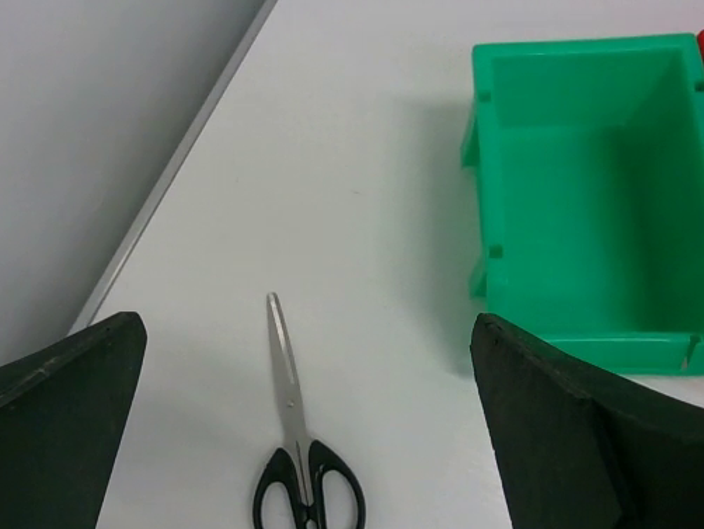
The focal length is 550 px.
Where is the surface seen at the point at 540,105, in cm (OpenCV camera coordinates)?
(11.5, -9.7, 34.0)

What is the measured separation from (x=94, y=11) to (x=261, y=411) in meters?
0.30

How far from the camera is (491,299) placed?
0.884 feet

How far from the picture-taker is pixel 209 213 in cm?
37.5

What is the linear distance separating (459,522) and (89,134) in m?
0.37

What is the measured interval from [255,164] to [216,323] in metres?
0.12

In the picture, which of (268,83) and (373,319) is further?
(268,83)

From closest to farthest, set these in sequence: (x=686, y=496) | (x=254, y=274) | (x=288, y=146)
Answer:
(x=686, y=496), (x=254, y=274), (x=288, y=146)

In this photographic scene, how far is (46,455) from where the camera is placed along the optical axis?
0.10 metres

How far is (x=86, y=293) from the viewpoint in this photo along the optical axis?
481 mm

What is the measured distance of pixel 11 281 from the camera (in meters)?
0.40

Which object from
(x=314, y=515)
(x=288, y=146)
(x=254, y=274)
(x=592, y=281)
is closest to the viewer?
(x=314, y=515)

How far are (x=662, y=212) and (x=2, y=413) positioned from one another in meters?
0.34

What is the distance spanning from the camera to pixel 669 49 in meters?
0.29

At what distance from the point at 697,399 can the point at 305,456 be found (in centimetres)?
22.2

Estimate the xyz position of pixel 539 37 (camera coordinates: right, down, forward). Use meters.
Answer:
(0.134, -0.162, 0.395)

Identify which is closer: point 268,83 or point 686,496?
point 686,496

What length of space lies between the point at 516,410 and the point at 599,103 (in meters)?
0.28

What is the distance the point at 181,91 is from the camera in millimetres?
498

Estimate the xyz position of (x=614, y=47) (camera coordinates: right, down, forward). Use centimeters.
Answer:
(14.0, -11.6, 29.7)

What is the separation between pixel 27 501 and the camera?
9.0cm

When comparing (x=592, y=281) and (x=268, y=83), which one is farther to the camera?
(x=268, y=83)

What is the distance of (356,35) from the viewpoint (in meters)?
0.41
